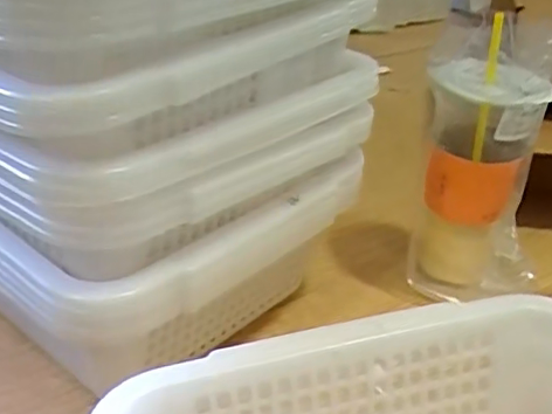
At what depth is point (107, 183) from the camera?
0.299 meters

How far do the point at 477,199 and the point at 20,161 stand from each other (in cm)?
34.6

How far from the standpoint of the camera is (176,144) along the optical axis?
0.323 metres

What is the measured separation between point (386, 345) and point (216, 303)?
5.38 inches

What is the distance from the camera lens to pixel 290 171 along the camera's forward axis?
39.1 cm

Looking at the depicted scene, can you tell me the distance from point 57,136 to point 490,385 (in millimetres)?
262

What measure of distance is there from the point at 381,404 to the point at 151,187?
166mm

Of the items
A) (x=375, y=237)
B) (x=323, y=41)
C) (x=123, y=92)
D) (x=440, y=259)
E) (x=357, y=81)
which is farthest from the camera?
(x=375, y=237)

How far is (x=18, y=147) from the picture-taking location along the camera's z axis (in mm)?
305

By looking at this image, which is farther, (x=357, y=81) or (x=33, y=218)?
(x=357, y=81)

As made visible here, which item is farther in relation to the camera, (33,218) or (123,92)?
(33,218)

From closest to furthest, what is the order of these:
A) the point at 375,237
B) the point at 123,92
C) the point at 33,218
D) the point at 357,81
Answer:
the point at 123,92 → the point at 33,218 → the point at 357,81 → the point at 375,237

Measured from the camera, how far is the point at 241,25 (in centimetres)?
32.8

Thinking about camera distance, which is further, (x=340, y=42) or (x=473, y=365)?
(x=340, y=42)

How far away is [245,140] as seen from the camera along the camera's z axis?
34.8cm

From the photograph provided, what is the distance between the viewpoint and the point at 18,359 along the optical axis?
476mm

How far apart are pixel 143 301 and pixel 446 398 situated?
171mm

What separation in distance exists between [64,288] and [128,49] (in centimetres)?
12.6

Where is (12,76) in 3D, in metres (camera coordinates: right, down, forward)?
(-0.118, -0.059, 0.293)

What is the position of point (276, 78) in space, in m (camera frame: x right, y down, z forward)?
(0.000, -0.072, 0.369)

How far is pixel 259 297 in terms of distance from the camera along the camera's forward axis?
48.6cm

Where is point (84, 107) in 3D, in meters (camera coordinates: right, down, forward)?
(-0.082, -0.043, 0.279)

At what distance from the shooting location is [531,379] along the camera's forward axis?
0.356 meters
